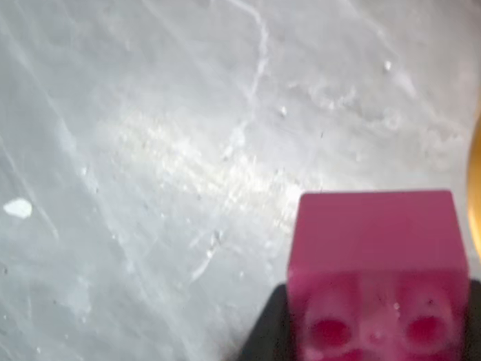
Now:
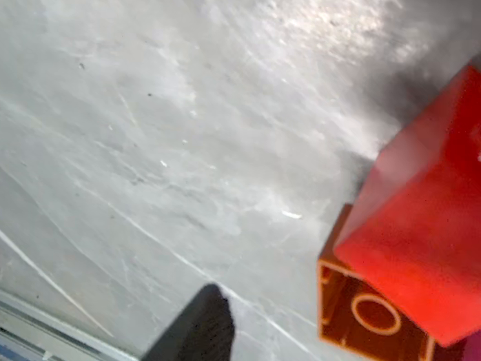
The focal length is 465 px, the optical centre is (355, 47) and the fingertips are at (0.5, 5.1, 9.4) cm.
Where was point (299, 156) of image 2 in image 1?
[150, 360]
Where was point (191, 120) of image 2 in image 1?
[79, 324]
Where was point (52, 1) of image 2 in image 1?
[5, 226]
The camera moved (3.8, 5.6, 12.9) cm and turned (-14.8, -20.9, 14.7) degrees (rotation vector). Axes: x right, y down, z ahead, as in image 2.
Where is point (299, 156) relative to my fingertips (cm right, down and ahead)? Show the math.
Same point in image 1: (150, 360)
Lens distortion: small, but non-square pixels can throw off triangulation
Depth by eye ≈ 13.5 cm
Right of the camera ≈ -1.6 cm
Down from the camera ≈ 3.0 cm
Offset = (right, down, depth) − fingertips = (-1.6, 3.0, 13.5) − (0.5, 5.1, 9.4) = (-2.1, -2.1, 4.1) cm
Between the fingers? no
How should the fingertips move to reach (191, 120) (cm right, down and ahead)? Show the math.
Same point in image 1: (79, 324)
Lens distortion: small
Corrected for the turn = (79, 324) rotated by (14.8, 20.9, -14.7) degrees = (338, 189)
Disparity in x = 338 − 191 = 147 px
Pixels from centre = 338 − 355 = -17 px
Depth = (focal length × move right − pixels from centre × move ahead) / disparity = (465 × 3.8 − (-17) × 12.9) / 147 = (1767 − (-219.3)) / 147 = 1986.3 / 147 = 13.5 cm
Right of the camera = (x − centre x) × depth / focal length = (191 − 355) × 13.5 / 465 = -4.8 cm
Down from the camera = (y − centre y) × depth / focal length = (120 − 47) × 13.5 / 465 = 2.1 cm
Offset = (right, down, depth) − fingertips = (-4.8, 2.1, 13.5) − (0.5, 5.1, 9.4) = (-5.3, -3.0, 4.1) cm
Between the fingers? no
